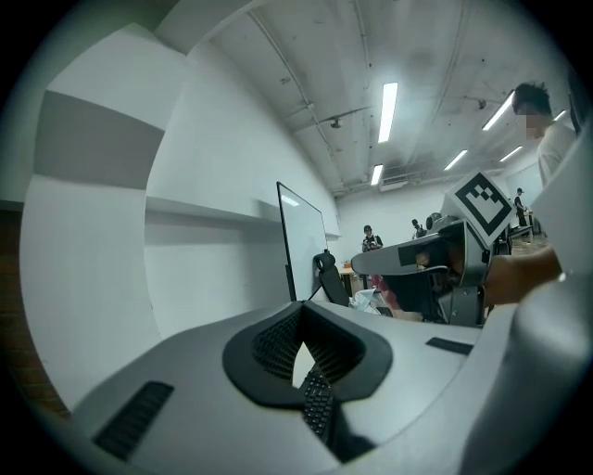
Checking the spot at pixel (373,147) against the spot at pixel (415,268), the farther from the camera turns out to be the spot at pixel (373,147).
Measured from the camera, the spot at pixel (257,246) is 3.5 ft away.
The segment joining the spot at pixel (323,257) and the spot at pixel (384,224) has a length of 14.5 ft.
